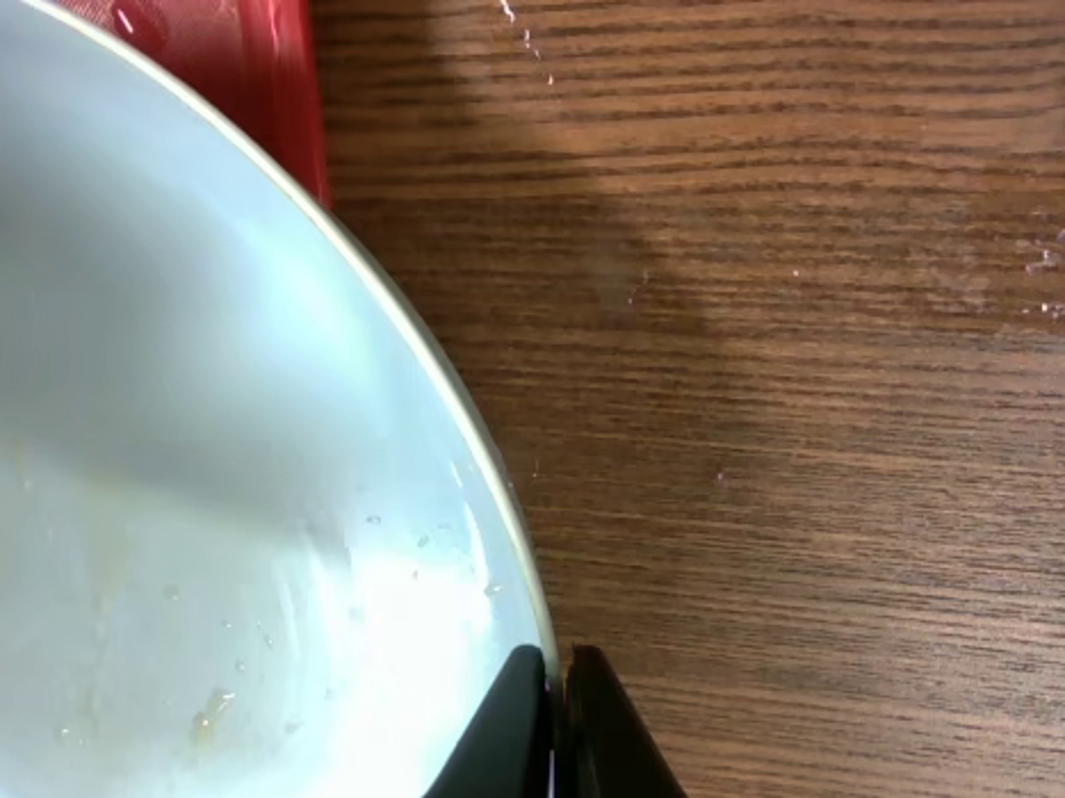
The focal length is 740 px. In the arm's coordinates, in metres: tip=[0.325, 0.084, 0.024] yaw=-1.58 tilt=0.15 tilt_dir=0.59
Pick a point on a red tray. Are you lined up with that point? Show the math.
Red tray: at (231, 44)
Spot straight below the gripper: (574, 551)
Error right in the picture ≈ -0.051 m
Error up in the picture ≈ 0.081 m
Picture right, in the arm's axes = (cos(yaw), sin(yaw)) = (cos(-1.58), sin(-1.58)) = (-0.009, -1.000)
Picture up, in the arm's axes = (-sin(yaw), cos(yaw)) = (1.000, -0.009)
Move = error right * picture right + error up * picture up = -0.051 * (-0.009, -1.000) + 0.081 * (1.000, -0.009) = (0.081, 0.050) m
Target = tip + move = (0.325, 0.084) + (0.081, 0.050) = (0.406, 0.134) m
Length of the move = sqrt(0.081^2 + 0.050^2) = 0.095 m
Lined up (within 0.02 m)? 0.095 >= 0.02, so no
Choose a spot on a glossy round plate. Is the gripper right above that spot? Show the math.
Glossy round plate: at (185, 582)
Spot straight below the gripper: (574, 551)
Error right in the picture ≈ -0.060 m
Error up in the picture ≈ 0.000 m
Picture right, in the arm's axes = (cos(yaw), sin(yaw)) = (cos(-1.58), sin(-1.58)) = (-0.009, -1.000)
Picture up, in the arm's axes = (-sin(yaw), cos(yaw)) = (1.000, -0.009)
Move = error right * picture right + error up * picture up = -0.060 * (-0.009, -1.000) + 0.000 * (1.000, -0.009) = (0.001, 0.060) m
Target = tip + move = (0.325, 0.084) + (0.001, 0.060) = (0.326, 0.144) m
Length of the move = sqrt(0.001^2 + 0.060^2) = 0.060 m
Lined up (within 0.02 m)? 0.060 >= 0.02, so no
